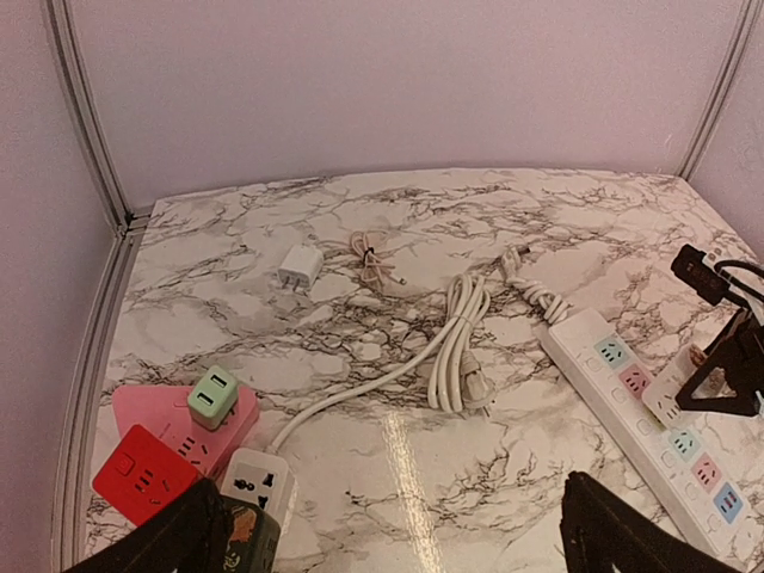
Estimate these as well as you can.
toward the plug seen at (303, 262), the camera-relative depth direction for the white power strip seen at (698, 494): farther
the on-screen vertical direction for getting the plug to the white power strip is down
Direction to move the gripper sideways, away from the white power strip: left.
